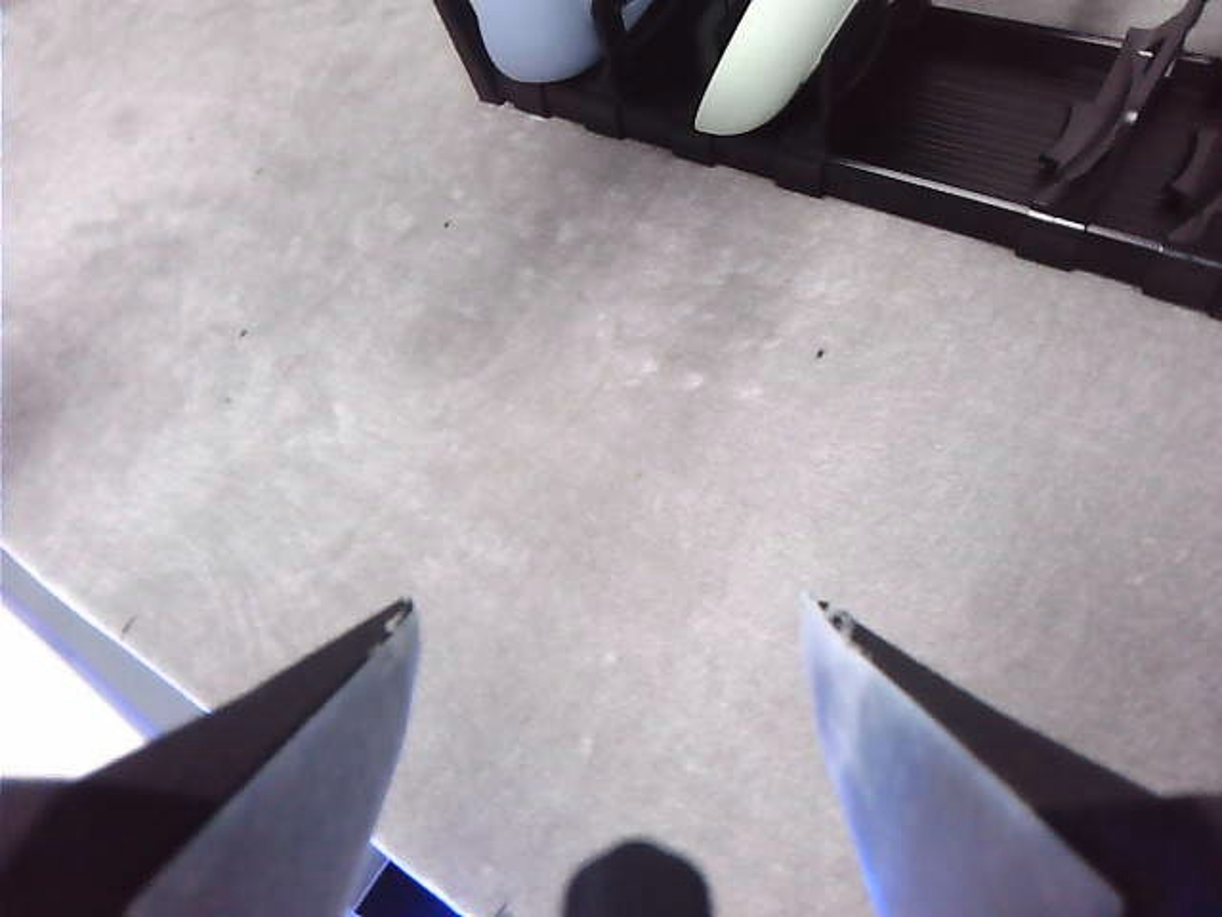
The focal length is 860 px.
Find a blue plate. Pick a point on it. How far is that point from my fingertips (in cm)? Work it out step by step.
Where the fingertips would meet: at (625, 621), depth ≈ 13.4 cm
Blue plate: at (537, 35), depth ≈ 39.6 cm
Forward = object depth − fingertip depth = 39.6 − 13.4 = 26.2 cm
Right of the fingertips ≈ -4.0 cm
Down from the fingertips ≈ -21.9 cm
Straight-line distance = √(forward² + right² + down²) = √(26.2² + (-4.0)² + (-21.9)²) = 34.4 cm
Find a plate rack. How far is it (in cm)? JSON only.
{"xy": [993, 144], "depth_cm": 39.1}
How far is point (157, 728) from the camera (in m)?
0.37
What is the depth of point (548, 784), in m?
0.31
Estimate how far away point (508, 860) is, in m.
0.30
